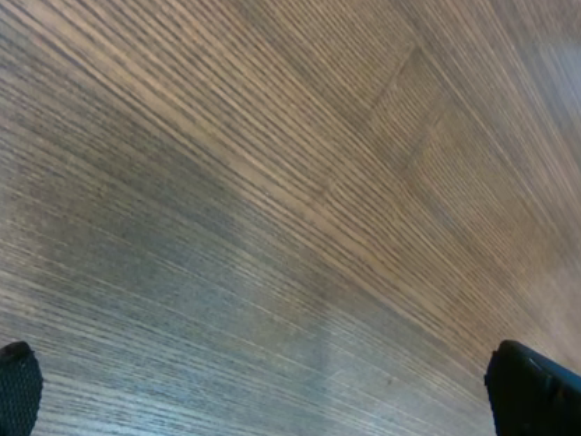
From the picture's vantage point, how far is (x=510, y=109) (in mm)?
257

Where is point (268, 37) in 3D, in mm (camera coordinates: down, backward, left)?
(-65, -161, 8)

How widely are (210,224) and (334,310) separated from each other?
82 mm

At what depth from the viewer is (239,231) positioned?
174 millimetres

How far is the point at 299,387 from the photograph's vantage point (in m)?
0.215

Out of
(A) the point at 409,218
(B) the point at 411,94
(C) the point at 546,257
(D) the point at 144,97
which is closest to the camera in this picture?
(D) the point at 144,97

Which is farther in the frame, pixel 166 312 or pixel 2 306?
pixel 166 312

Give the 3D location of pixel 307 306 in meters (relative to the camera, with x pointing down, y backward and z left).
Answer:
(0.040, -0.205, -0.007)

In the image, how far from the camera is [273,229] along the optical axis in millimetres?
183

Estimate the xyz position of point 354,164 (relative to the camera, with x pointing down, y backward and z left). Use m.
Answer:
(-0.024, -0.200, -0.027)

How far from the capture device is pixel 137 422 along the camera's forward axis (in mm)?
169

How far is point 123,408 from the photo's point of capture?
0.164 m

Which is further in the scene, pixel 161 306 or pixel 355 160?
pixel 355 160

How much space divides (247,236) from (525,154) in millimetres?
193

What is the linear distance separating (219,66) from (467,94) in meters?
0.139

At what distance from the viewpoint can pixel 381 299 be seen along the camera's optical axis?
234 mm

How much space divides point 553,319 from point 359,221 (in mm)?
239

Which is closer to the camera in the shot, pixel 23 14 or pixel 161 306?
pixel 23 14

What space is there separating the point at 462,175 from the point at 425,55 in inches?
2.80

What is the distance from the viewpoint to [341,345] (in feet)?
0.736

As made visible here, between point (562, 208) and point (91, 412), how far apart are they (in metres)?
0.315

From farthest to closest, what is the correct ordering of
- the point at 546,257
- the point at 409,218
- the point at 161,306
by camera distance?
the point at 546,257 → the point at 409,218 → the point at 161,306

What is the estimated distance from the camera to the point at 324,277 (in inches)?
8.12
